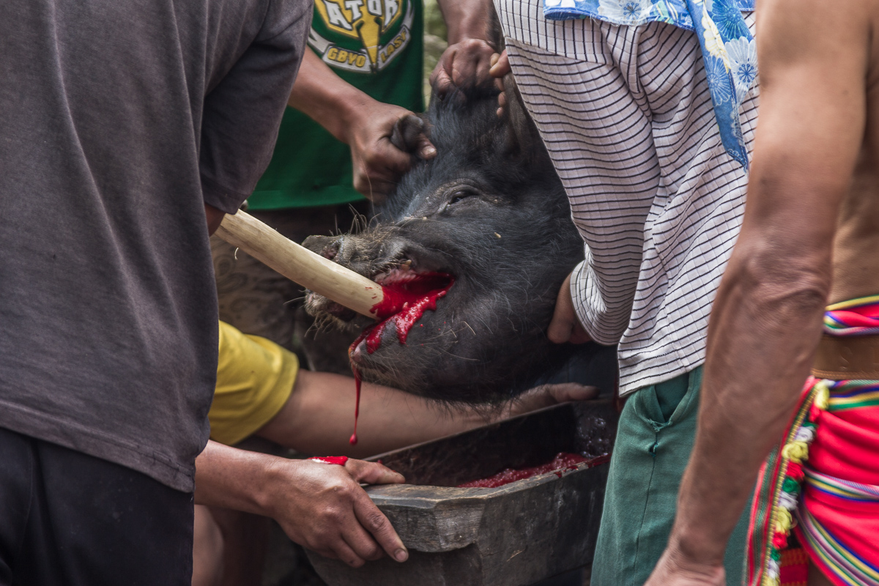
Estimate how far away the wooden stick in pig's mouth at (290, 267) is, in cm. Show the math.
Edges: (222, 220), (376, 304)
Real size ≈ 19.8 cm
Size in the image = √((376 - 222)² + (304 - 220)²) = 175 px
Focal length ≈ 3170 px
Distance from the camera = focal length × real size / size in the image = 3170 × 19.8 / 175 = 358.7 cm
